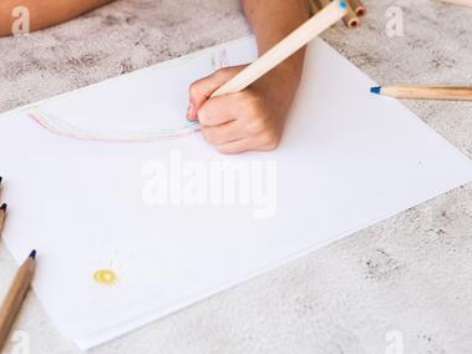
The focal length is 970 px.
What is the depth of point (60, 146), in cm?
68.1
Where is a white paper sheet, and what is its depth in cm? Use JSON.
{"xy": [197, 241], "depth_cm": 62.5}
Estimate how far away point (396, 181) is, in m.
0.67
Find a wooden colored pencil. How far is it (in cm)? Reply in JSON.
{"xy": [5, 318], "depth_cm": 57.2}
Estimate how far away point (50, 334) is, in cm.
57.9
